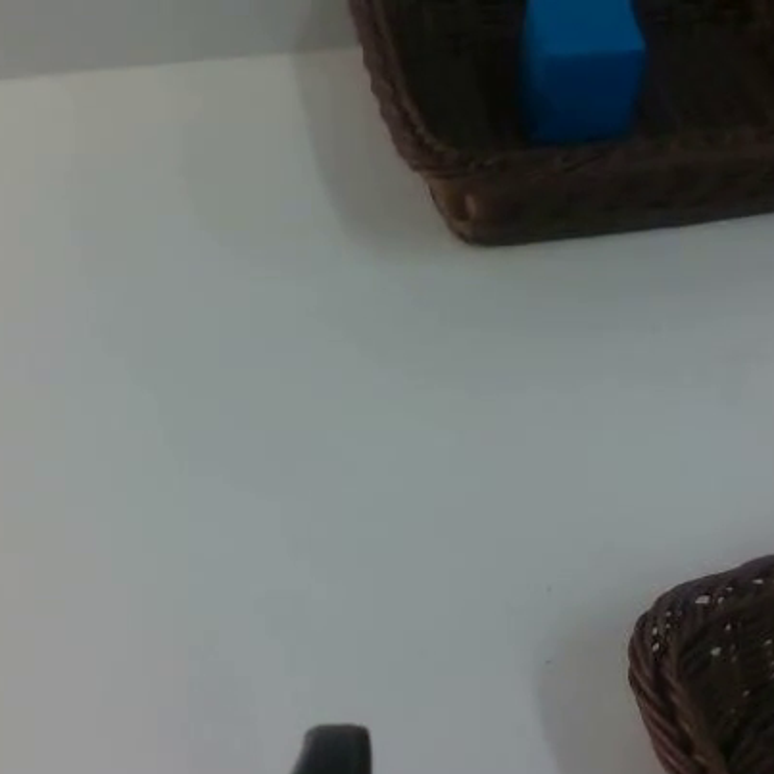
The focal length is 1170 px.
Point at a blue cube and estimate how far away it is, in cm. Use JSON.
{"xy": [582, 47], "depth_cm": 56.3}
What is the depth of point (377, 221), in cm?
59.7
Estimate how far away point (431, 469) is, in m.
0.51
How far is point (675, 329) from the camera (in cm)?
55.9
